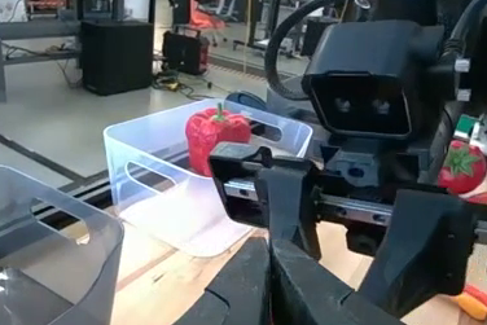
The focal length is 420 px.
[INFO] the red pepper at 214,126 lateral offset from jaws (mm; use signs: + is right): -32
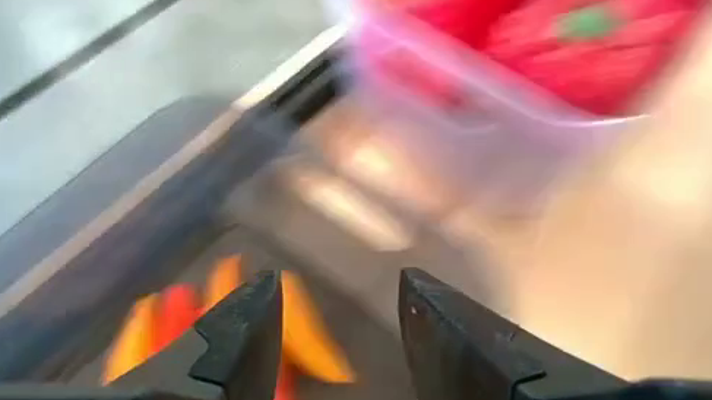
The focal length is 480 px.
[INFO] the small red pepper at 586,38 lateral offset from jaws (mm; use signs: + is right): 97
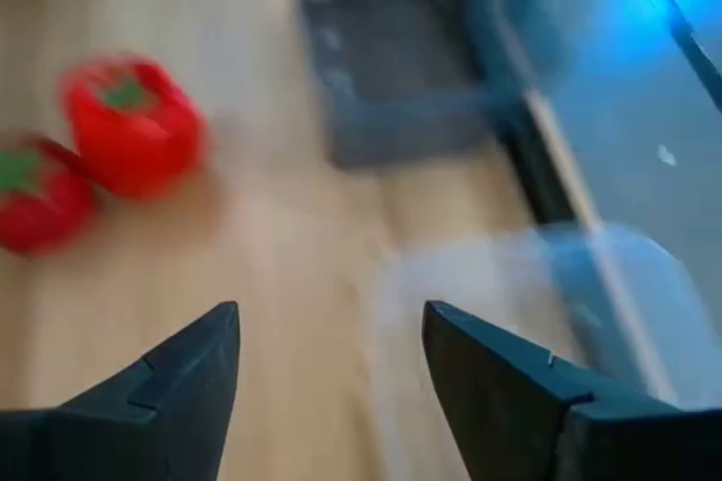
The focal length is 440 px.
[INFO] the tomato at 29,198 lateral offset from jaws (mm; positive means right): -152
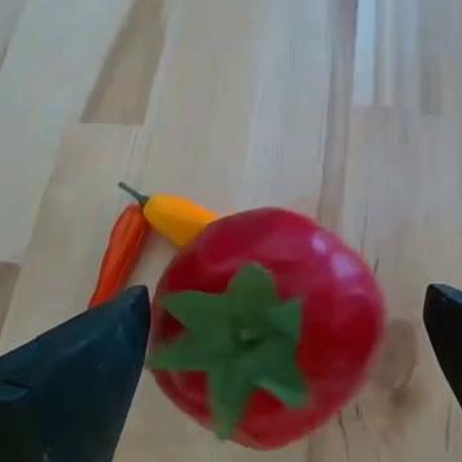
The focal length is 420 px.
[INFO] the red tomato at 275,238 lateral offset from jaws (mm; count right as positive): -6
